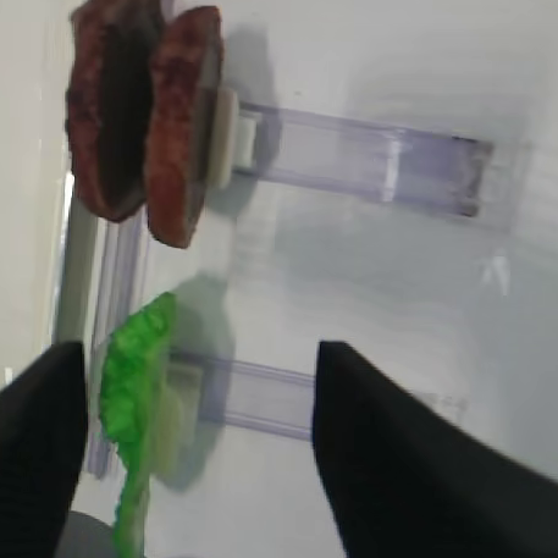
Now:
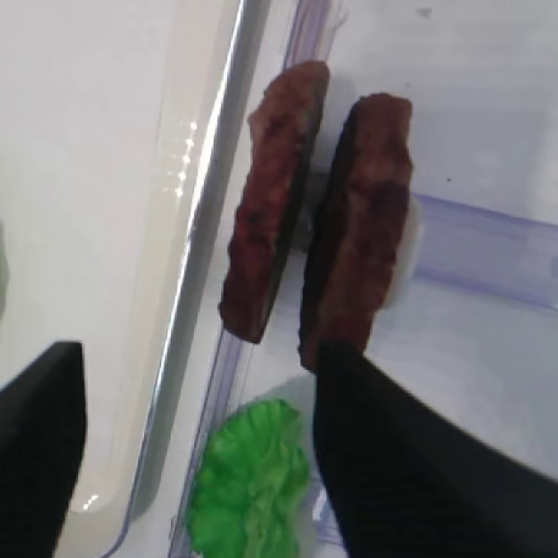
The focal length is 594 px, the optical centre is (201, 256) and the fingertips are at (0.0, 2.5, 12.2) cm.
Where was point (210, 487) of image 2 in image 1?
[117, 379]
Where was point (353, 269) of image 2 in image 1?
[159, 132]
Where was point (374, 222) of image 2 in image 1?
[167, 90]
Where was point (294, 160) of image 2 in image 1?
[102, 44]
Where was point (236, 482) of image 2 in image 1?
[138, 374]
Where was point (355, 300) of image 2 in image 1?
[165, 158]
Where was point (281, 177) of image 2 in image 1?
[91, 59]
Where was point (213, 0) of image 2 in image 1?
out of view
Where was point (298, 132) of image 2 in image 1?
[104, 22]
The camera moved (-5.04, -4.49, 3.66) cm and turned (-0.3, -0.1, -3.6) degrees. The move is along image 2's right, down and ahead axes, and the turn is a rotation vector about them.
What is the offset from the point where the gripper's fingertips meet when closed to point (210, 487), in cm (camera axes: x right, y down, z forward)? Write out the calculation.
Same point in image 1: (117, 379)
Lens distortion: small
Without the rotation = (117, 379) rotated by (0.3, 0.1, 3.6) degrees = (111, 370)
Shift in y = 370 - 487 = -117 px
Pixels from centre = 370 - 256 = 114 px
Depth = (focal length * move down - pixels from centre * move ahead) / shift = (594 * (-4.49) - 114 * 3.66) / (-117) = (-2667.06 - 417.24) / (-117) = -3084.3 / (-117) = 26.4 cm
Right of the camera = (x - centre x) * depth / focal length = (210 - 201) * 26.4 / 594 = 0.4 cm
Down from the camera = (y - centre y) * depth / focal length = (487 - 256) * 26.4 / 594 = 10.3 cm
Offset = (right, down, depth) - fingertips = (0.4, 10.3, 26.4) - (0.0, 2.5, 12.2) = (0.4, 7.8, 14.2) cm
Would closing now pinch that exact spot? no
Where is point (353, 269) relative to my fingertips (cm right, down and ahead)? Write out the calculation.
Same point in image 1: (159, 132)
Lens distortion: small
Without the rotation = (159, 132) rotated by (0.3, 0.1, 3.6) degrees = (168, 126)
Shift in x = 168 - 353 = -185 px
Pixels from centre = 168 - 201 = -33 px
Depth = (focal length * move right - pixels from centre * move ahead) / shift = (594 * (-5.04) - (-33) * 3.66) / (-185) = (-2993.76 - (-120.78)) / (-185) = -2872.98 / (-185) = 15.5 cm
Right of the camera = (x - centre x) * depth / focal length = (353 - 201) * 15.5 / 594 = 4.0 cm
Down from the camera = (y - centre y) * depth / focal length = (269 - 256) * 15.5 / 594 = 0.3 cm
Offset = (right, down, depth) - fingertips = (4.0, 0.3, 15.5) - (0.0, 2.5, 12.2) = (4.0, -2.2, 3.3) cm
Would closing now pinch that exact spot? no
